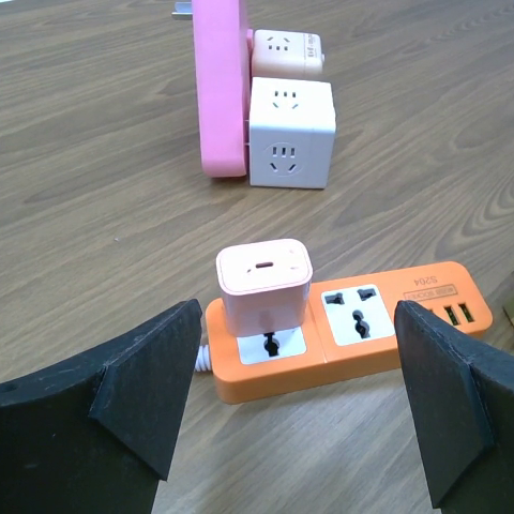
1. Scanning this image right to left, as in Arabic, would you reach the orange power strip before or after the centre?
before
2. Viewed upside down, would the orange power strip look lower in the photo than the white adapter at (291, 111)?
no
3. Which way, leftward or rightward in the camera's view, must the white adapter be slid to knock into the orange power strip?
rightward
